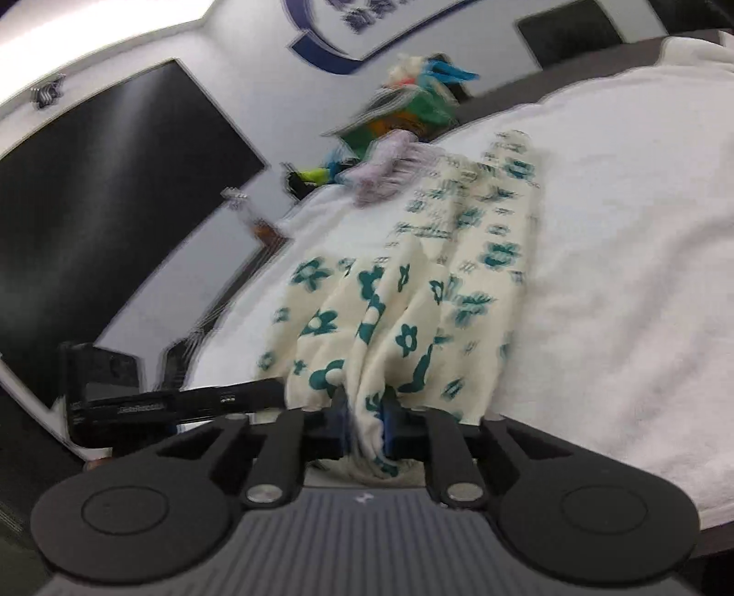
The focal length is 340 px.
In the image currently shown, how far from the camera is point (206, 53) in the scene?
2.177 metres

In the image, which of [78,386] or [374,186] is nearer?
[78,386]

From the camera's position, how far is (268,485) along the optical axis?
0.061 meters

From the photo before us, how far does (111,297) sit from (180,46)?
2.309 meters

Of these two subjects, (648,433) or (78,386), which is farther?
(78,386)

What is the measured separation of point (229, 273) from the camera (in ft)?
7.181

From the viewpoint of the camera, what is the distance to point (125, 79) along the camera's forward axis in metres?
1.587

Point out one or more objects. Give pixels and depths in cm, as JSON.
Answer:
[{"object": "table", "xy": [619, 274], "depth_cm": 19.8}, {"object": "basket", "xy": [413, 101], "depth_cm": 66.5}, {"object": "large dark screen", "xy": [106, 215], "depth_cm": 153.5}, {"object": "pink cloth", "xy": [390, 169], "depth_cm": 55.2}]

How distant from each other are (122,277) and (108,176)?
679 mm

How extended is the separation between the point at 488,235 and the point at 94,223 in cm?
212.5

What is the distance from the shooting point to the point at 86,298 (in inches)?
54.95

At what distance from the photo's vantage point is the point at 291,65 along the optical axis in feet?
7.641

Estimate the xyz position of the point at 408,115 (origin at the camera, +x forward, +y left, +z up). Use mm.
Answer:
(684, -89, 449)

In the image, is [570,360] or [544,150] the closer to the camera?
[570,360]

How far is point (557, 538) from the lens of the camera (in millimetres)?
42

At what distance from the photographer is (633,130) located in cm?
29.2

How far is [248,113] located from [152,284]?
1.756 meters

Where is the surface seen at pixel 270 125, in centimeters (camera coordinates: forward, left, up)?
(266.9, 88.3, 168.2)
